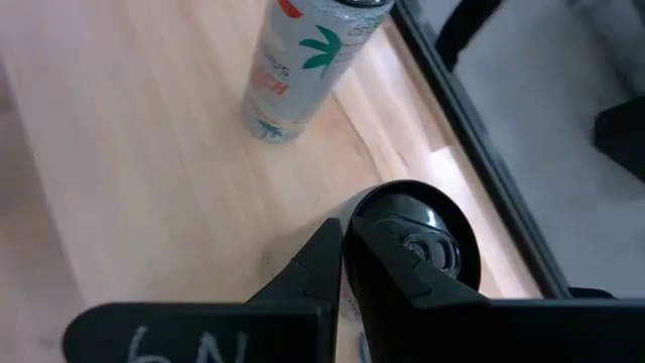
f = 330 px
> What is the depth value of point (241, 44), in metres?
around 0.287 metres
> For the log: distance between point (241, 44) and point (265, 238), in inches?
around 6.7 inches
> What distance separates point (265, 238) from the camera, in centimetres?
around 25.0 centimetres
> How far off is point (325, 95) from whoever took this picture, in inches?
around 8.2 inches
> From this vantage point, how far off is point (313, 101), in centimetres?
around 20.8 centimetres
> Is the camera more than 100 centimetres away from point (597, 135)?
yes
